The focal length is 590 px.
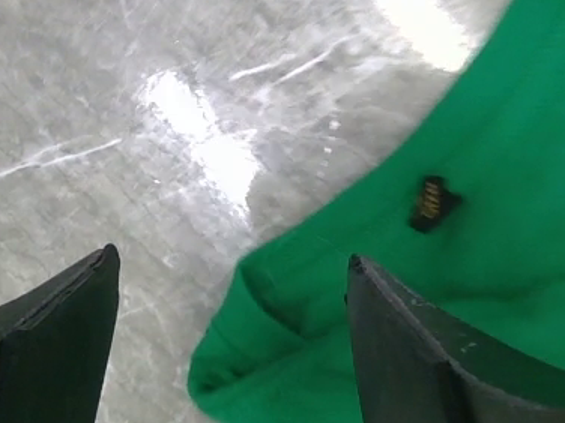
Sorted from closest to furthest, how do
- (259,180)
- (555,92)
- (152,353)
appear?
1. (555,92)
2. (259,180)
3. (152,353)

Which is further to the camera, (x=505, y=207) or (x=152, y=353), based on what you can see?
(x=152, y=353)

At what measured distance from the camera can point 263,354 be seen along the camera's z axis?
215 millimetres

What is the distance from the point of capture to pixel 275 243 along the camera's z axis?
21.1 cm

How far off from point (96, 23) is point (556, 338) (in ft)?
0.628

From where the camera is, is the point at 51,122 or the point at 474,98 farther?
the point at 51,122

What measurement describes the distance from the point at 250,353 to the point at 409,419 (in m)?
0.129

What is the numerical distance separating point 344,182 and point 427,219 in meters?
0.030

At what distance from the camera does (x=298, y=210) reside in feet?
0.682

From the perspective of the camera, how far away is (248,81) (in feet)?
0.667

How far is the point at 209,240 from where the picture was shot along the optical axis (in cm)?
21.6

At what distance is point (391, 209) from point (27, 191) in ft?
0.463

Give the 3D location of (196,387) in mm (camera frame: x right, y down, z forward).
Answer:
(-33, 67, 223)

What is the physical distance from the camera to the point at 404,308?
0.351 feet

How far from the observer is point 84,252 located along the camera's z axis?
0.749ft

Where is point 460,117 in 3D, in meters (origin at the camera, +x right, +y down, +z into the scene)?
(0.057, -0.030, 0.191)

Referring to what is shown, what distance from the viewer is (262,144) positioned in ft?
0.676

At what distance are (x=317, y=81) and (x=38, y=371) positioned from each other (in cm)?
13.5

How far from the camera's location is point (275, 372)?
214 mm

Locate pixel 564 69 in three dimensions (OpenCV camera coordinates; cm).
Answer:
(8.6, -4.3, 18.1)

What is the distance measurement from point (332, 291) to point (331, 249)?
0.049ft

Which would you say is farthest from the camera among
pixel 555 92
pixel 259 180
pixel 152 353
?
pixel 152 353

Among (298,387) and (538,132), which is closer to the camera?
(538,132)
